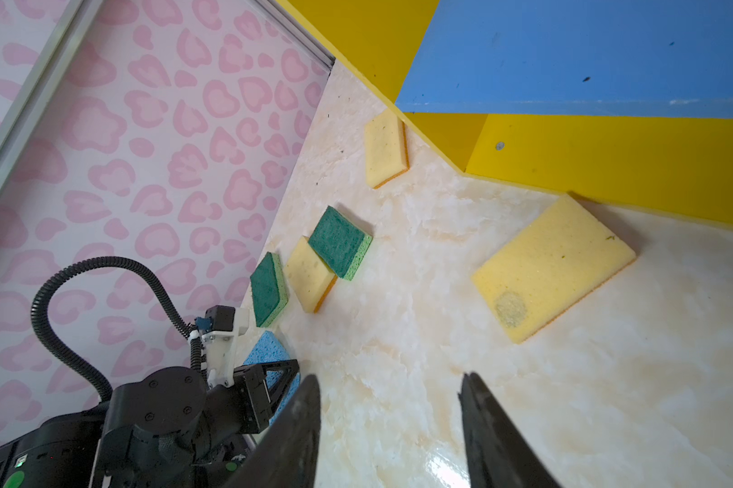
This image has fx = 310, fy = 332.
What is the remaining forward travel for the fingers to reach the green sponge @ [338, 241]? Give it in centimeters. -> 33.5 cm in the pointing direction.
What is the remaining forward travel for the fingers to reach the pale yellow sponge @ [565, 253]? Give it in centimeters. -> 15.1 cm in the pointing direction.
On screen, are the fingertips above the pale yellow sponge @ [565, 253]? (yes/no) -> No.
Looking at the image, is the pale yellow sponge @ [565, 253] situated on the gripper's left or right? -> Right!
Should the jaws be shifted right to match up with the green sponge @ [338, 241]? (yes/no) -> No.
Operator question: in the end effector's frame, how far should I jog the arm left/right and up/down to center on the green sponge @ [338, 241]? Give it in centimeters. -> Go 7.1 cm left and 15.0 cm down.
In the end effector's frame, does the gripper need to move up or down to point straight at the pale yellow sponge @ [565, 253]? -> Shift down.
